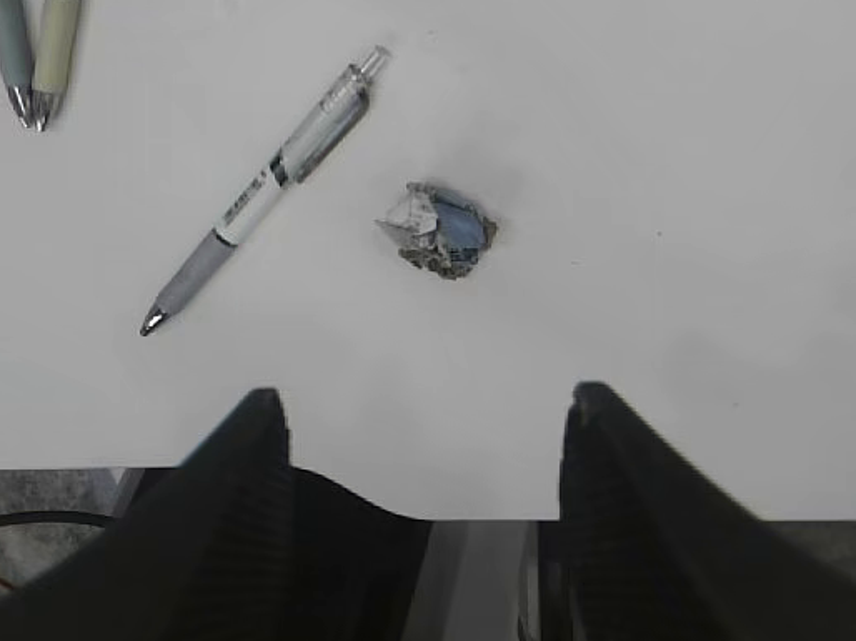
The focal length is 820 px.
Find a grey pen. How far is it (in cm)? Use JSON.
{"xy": [330, 120], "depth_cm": 30.3}
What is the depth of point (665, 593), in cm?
7.7
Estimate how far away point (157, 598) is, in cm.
6.9
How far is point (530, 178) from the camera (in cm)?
30.4
